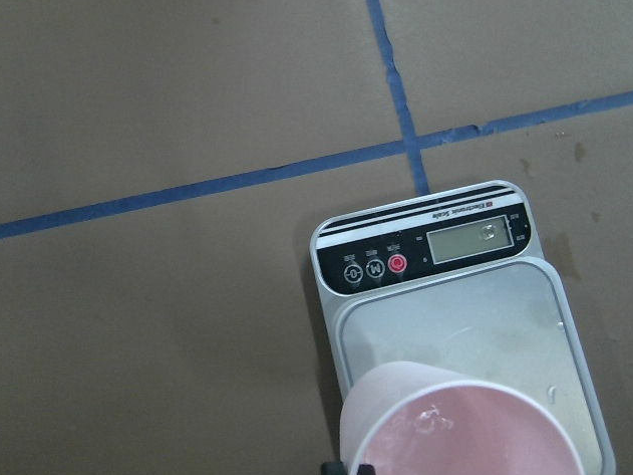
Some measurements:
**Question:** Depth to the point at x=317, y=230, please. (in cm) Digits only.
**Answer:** 30.3

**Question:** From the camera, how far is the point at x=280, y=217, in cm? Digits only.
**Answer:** 32.4

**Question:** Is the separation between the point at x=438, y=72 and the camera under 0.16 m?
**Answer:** no

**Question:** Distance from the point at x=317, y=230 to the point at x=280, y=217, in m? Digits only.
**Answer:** 0.034

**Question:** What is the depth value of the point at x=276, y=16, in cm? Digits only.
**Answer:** 34.1

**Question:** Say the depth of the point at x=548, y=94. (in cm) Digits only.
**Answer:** 34.0

